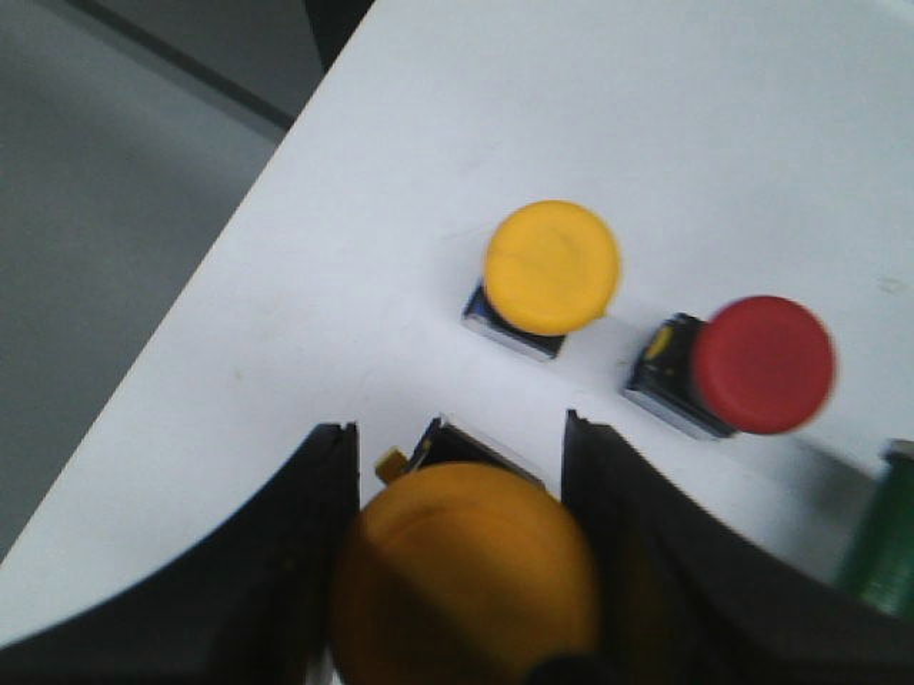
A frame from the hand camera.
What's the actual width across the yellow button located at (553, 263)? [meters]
About 0.036 m.
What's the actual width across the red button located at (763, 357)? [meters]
About 0.035 m.
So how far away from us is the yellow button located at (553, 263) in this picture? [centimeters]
About 18.9 cm.
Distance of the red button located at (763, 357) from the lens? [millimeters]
About 186 mm.
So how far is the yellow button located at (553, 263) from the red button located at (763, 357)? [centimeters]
About 6.0 cm.
